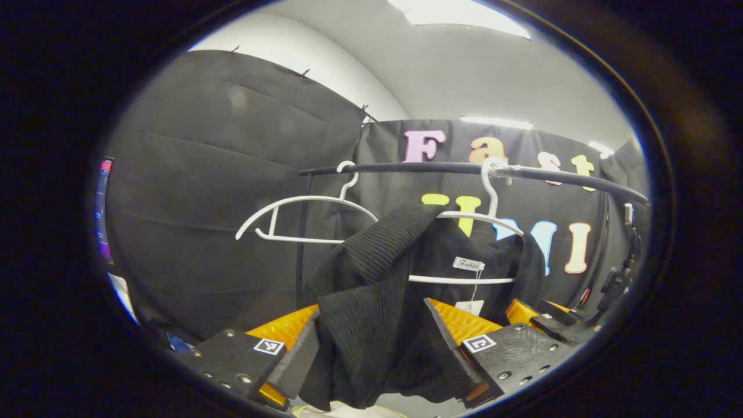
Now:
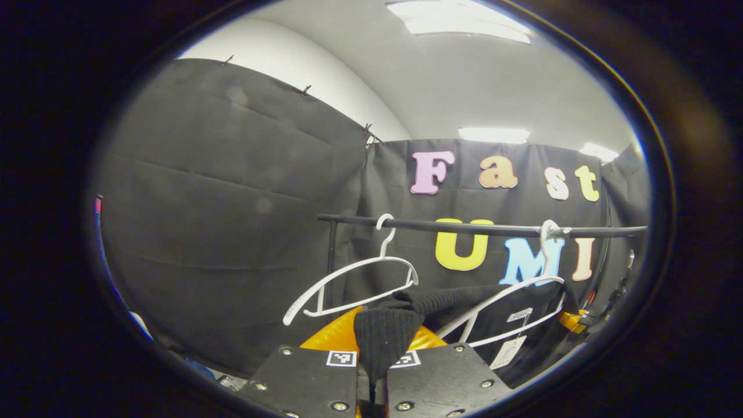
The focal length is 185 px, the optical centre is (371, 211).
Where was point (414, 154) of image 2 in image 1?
[406, 133]
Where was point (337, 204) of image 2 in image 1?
[327, 176]
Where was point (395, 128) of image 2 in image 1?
[395, 112]
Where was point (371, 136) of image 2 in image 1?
[367, 116]
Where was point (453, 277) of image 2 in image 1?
hidden
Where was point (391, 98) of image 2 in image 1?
[393, 84]
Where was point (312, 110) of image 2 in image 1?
[309, 91]
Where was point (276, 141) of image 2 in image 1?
[273, 117]
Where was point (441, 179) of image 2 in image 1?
[430, 156]
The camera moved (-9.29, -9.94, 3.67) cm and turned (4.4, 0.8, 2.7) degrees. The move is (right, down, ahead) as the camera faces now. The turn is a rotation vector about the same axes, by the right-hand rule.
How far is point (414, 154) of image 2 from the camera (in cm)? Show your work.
Match in image 1: (406, 133)
Lens distortion: too large to triangulate
Depth ≈ 116.8 cm
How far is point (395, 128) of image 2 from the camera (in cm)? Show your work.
Match in image 1: (395, 112)
Lens distortion: too large to triangulate
Depth ≈ 232.1 cm
